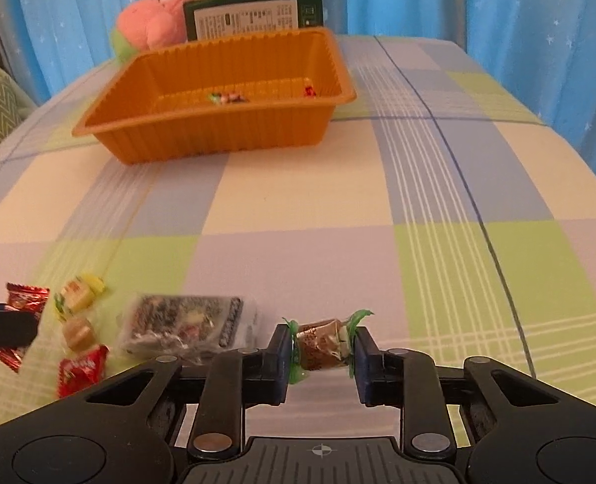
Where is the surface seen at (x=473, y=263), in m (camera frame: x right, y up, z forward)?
(0.121, -0.014, 0.237)

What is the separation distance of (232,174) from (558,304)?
0.28 m

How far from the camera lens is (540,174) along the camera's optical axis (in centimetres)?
30.6

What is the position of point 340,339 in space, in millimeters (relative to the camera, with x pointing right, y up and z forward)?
(15, -35, 131)

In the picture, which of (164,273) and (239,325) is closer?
(239,325)

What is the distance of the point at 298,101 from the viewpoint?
294 millimetres

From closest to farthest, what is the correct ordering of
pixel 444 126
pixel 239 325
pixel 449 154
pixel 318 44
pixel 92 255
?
pixel 239 325
pixel 92 255
pixel 449 154
pixel 444 126
pixel 318 44

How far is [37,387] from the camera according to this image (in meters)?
0.19

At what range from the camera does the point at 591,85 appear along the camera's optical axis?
0.62 metres

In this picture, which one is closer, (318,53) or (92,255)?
(92,255)

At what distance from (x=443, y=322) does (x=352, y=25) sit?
29.47 inches

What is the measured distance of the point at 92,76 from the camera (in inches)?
24.75

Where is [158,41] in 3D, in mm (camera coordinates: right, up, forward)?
(-221, 311, 492)

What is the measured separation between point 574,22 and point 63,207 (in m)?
0.92

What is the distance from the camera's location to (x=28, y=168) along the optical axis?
387 millimetres

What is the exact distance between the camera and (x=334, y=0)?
65.3cm

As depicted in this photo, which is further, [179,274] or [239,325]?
[179,274]

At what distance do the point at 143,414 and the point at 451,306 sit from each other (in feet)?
0.65

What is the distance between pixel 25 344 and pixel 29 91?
1.49m

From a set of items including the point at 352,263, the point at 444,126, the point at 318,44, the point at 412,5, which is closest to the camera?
the point at 352,263

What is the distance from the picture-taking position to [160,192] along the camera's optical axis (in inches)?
12.59

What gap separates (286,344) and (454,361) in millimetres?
123

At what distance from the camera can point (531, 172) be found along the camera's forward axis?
0.31m
